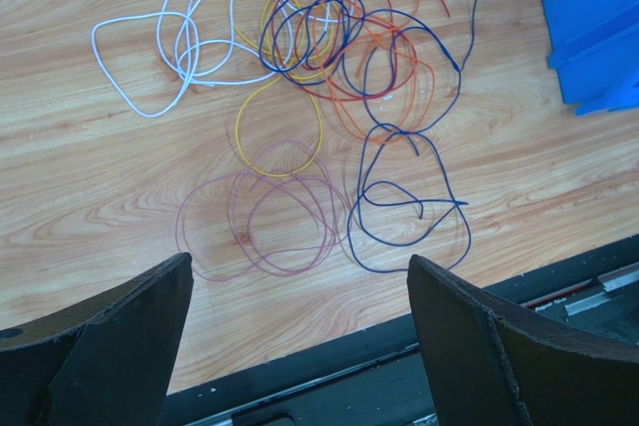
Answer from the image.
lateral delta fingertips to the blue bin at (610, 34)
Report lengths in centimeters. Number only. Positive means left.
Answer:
-27.9
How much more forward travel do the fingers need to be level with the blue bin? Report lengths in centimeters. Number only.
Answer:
26.9
